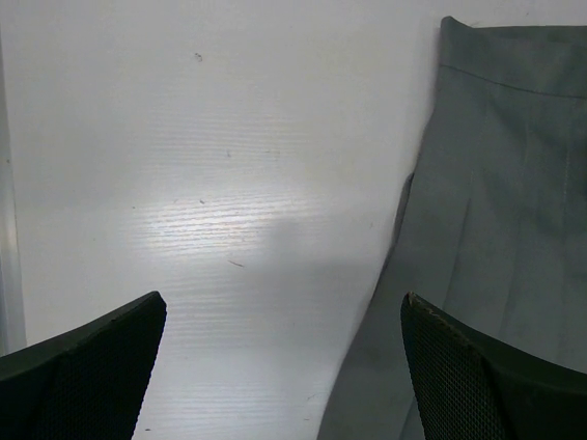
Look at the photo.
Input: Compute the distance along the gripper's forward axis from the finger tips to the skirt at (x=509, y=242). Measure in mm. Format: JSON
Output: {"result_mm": 136}
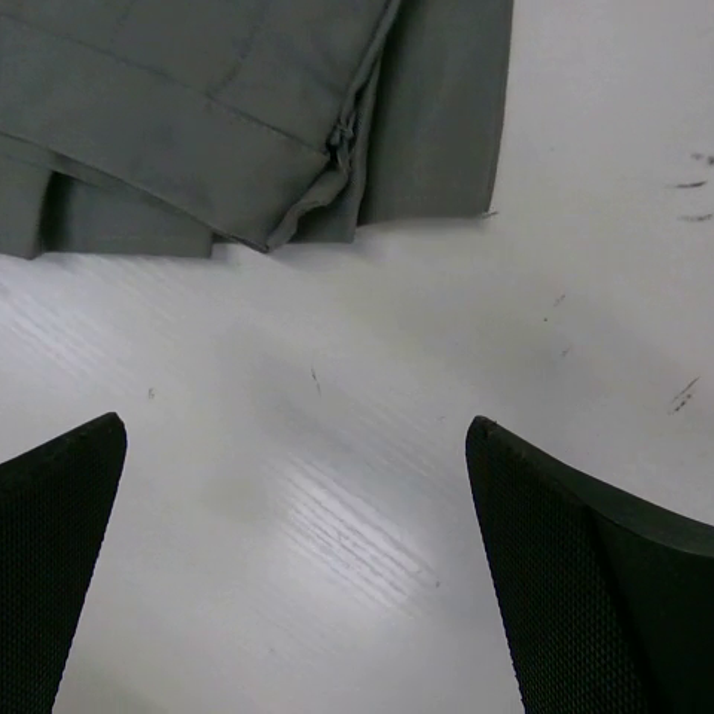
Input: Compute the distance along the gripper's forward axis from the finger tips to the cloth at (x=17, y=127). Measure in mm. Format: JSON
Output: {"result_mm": 120}
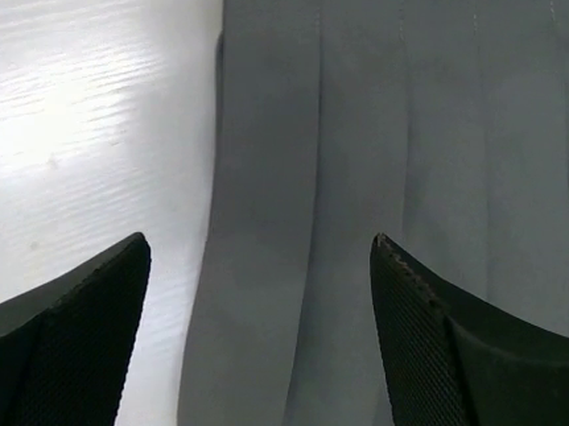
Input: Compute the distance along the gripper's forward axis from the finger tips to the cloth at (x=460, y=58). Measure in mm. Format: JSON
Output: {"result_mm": 145}
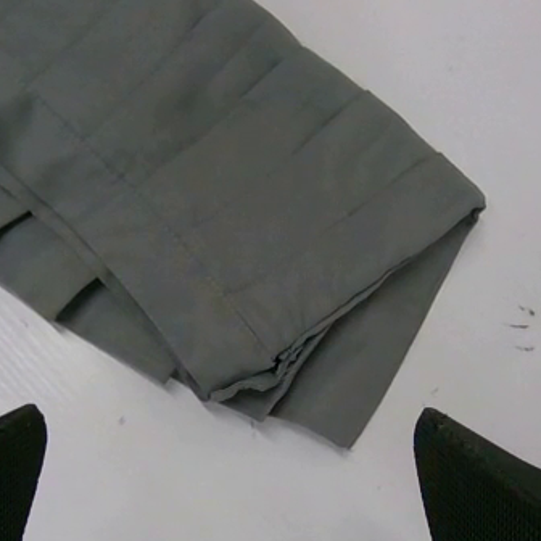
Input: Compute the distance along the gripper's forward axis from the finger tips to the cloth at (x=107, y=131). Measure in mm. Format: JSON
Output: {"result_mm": 227}
